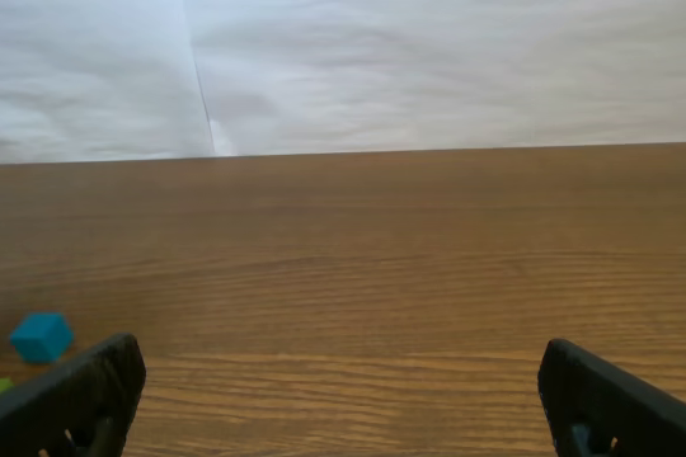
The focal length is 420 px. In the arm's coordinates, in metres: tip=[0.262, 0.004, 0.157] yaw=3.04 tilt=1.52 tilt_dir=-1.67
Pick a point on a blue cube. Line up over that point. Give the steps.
Blue cube: at (42, 337)
Going straight down, the gripper lands: below the image
Error right in the image ≈ -0.234 m
Error up in the image ≈ 0.152 m
Image right, in the arm's axes = (cos(yaw), sin(yaw)) = (cos(3.04), sin(3.04)) = (-0.995, 0.101)
Image up, in the arm's axes = (-sin(yaw), cos(yaw)) = (-0.101, -0.995)
Move = error right × image right + error up × image up = -0.234 × (-0.995, 0.101) + 0.152 × (-0.101, -0.995) = (0.217, -0.175) m
New position = tip + move = (0.262, 0.004) + (0.217, -0.175) = (0.479, -0.171) m
Distance to move = √(0.217² + (-0.175)²) = 0.279 m
Lined up before moving (within 0.02 m)? 0.279 ≥ 0.02, so no
